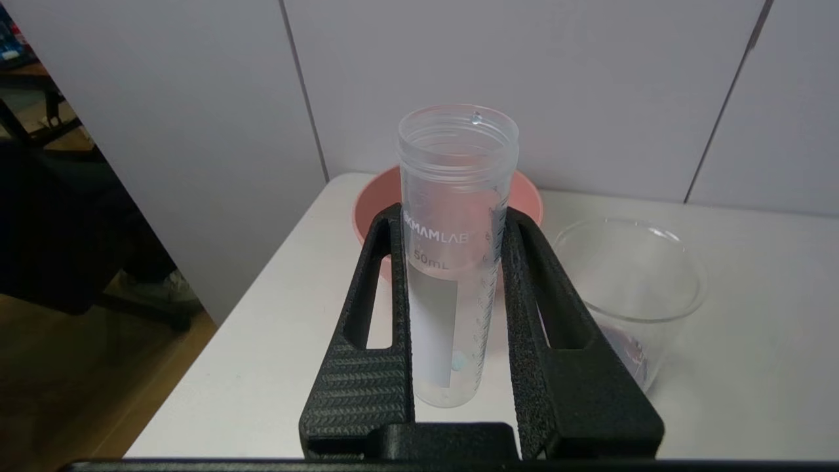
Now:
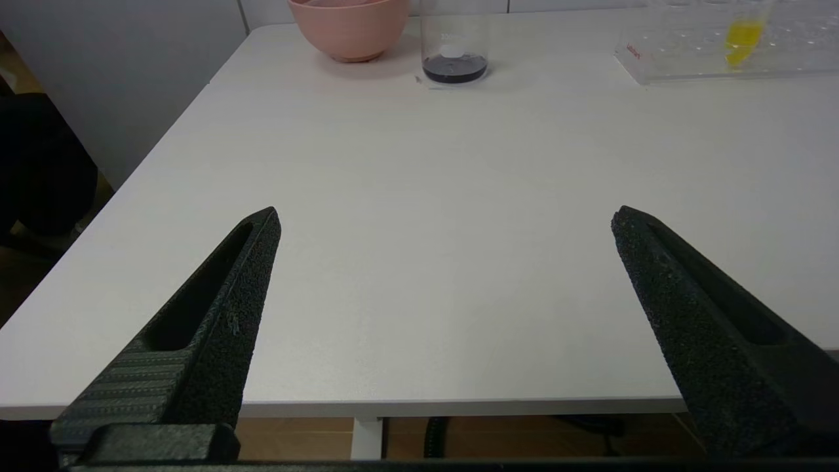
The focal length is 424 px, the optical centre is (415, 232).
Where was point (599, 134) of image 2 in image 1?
out of view
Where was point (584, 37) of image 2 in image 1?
[800, 322]
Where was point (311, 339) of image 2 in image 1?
out of view
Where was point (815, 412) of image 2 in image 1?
on the gripper
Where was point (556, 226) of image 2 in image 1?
out of view
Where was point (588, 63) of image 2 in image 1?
[821, 415]
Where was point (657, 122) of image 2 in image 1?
out of view
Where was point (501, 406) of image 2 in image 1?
out of view
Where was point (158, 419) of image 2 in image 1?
on the gripper
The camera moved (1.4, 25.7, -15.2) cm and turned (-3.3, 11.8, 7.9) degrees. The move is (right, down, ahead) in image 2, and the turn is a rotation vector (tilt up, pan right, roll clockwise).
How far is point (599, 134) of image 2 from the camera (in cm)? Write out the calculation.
Match in image 1: out of view, so can't triangulate
Depth by eye ≈ 37.6 cm
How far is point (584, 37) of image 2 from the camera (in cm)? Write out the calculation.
Match in image 1: (800, 322)
Lens distortion: small
Without the rotation = (800, 322) rotated by (3.3, -11.8, -7.9) degrees = (668, 246)
Parallax in y = 246 - 37 = 209 px
Pixels from centre = 246 - 232 = 14 px
Depth = (focal length × move down - pixels from centre × move ahead) / parallax = (424 × 25.7 - 14 × (-15.2)) / 209 = (10896.8 - (-212.8)) / 209 = 11109.6 / 209 = 53.2 cm
